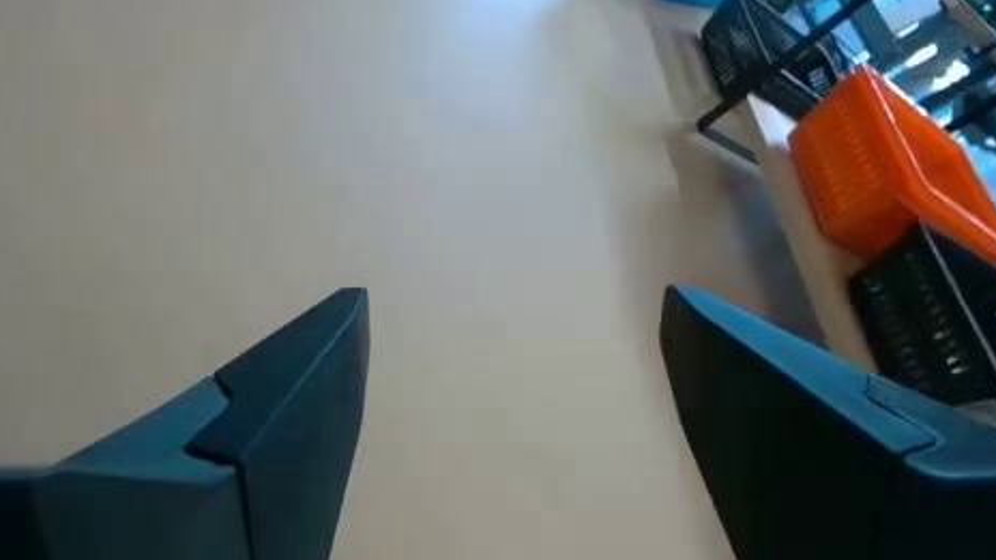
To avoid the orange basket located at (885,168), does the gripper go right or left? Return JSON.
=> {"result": "left"}
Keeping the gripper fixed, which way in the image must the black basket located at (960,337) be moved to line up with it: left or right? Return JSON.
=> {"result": "left"}
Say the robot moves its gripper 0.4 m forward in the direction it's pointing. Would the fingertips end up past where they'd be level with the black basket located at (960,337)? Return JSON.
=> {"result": true}
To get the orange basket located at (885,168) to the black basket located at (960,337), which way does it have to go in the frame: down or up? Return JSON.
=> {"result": "down"}
